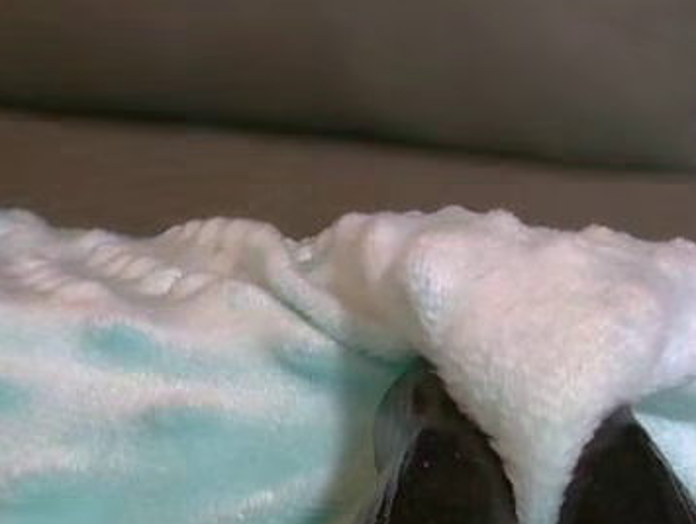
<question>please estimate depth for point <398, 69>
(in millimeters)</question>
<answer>approx. 515 mm</answer>
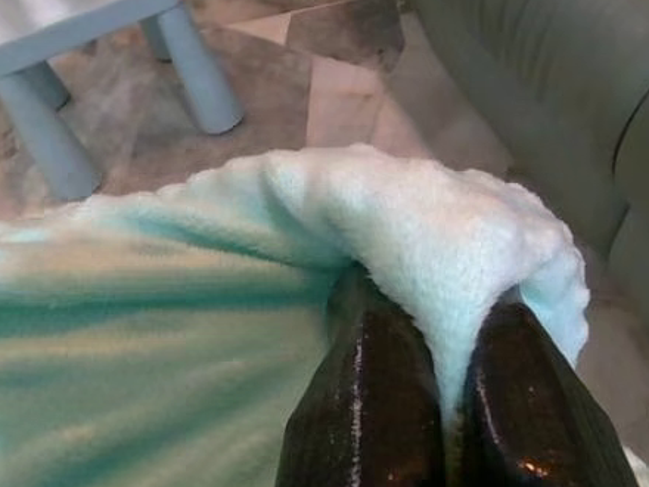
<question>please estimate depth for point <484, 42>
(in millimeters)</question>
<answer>approx. 698 mm</answer>
